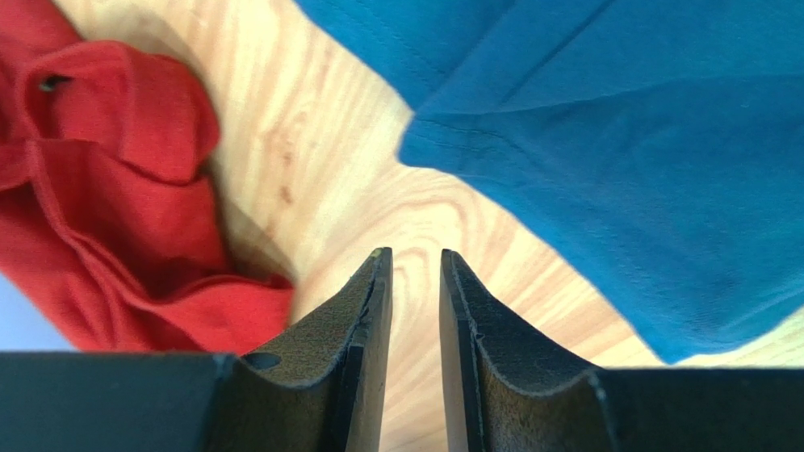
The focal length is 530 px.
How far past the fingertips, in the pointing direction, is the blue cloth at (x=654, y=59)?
The forward distance from the fingertips along the gripper's pointing direction to the blue cloth is 3.3 centimetres.
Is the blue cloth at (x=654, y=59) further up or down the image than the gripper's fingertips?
In the image, the blue cloth at (x=654, y=59) appears further up.
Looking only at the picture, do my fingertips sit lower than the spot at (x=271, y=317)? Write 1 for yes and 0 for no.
0.
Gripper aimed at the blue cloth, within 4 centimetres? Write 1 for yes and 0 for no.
0
